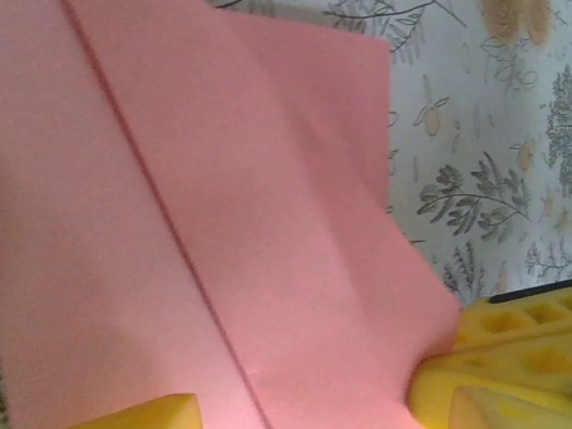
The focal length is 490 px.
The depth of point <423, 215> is 16.6 centimeters.
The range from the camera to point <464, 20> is 17.5 centimeters.
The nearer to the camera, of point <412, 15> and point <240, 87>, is point <240, 87>.
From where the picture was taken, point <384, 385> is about 12.3 centimeters away.
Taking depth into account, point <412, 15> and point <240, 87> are 7.6 centimeters apart.
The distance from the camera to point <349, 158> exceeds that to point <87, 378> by 4.5 centimeters.
